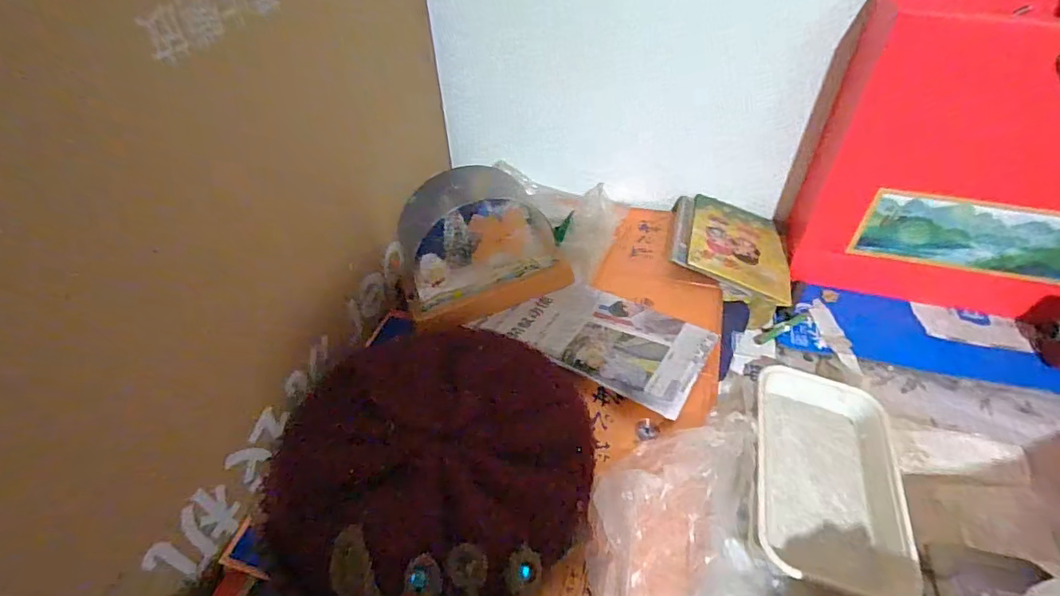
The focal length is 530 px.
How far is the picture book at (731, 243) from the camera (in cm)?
58.9
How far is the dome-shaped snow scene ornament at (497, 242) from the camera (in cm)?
50.3
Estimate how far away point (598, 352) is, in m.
0.480
